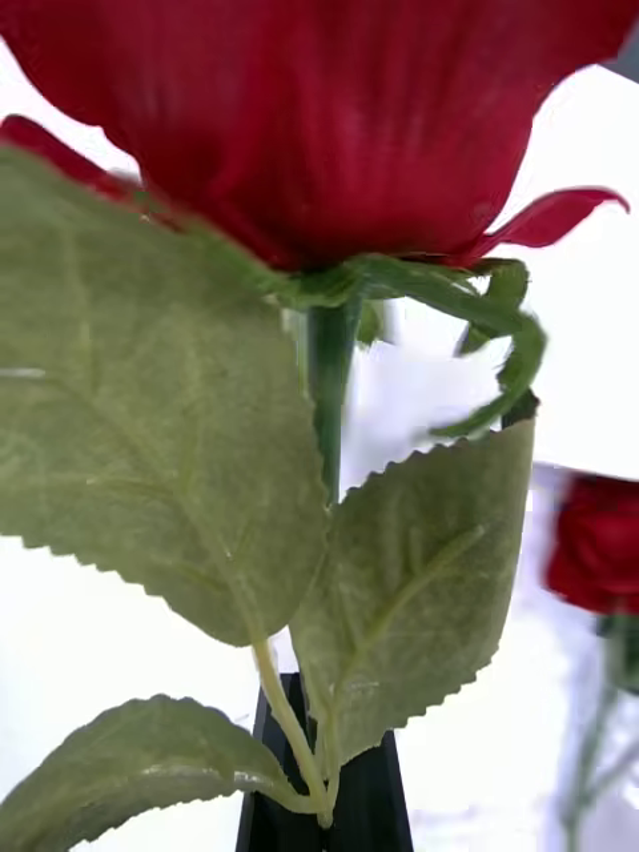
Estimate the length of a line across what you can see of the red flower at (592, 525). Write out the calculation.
True span ≈ 8.1 cm
Opposite edges: (592, 477), (592, 610)
Span in pixels = 610 - 477 = 133 px
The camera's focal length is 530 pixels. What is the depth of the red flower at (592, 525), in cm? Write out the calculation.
Distance = focal length * true span / span in pixels = 530 * 8.1 / 133 = 32.3 cm
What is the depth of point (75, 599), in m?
0.277
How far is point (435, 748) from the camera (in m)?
0.366
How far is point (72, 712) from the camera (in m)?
0.290
